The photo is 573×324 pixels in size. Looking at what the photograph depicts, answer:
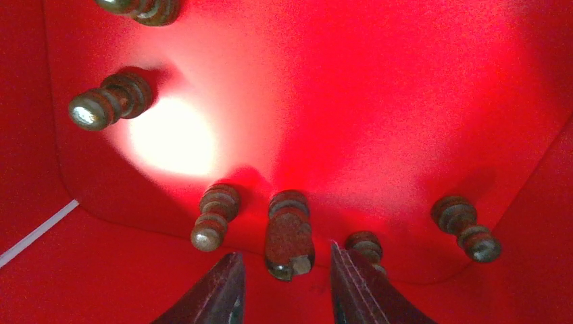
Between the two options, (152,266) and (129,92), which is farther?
(152,266)

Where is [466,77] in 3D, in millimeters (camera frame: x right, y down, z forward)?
(61, -30, 98)

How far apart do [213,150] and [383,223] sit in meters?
0.08

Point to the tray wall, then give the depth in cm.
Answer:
(38, 219), 10.7 cm

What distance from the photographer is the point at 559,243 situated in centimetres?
9.8

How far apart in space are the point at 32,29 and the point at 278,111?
8.0 centimetres

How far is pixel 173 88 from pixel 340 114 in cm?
6.0

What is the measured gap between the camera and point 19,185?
0.10m

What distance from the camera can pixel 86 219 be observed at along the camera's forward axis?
0.12m

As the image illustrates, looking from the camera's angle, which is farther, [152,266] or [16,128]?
[152,266]

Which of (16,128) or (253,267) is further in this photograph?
(253,267)

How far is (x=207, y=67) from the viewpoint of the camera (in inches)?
3.86

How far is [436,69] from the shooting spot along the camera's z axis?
0.319 ft

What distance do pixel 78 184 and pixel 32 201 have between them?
0.02m

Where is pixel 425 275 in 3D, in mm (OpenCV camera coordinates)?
(65, 53, 137)

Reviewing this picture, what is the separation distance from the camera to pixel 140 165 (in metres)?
0.11

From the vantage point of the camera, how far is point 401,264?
13.4cm

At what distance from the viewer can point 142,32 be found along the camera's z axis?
3.67 inches
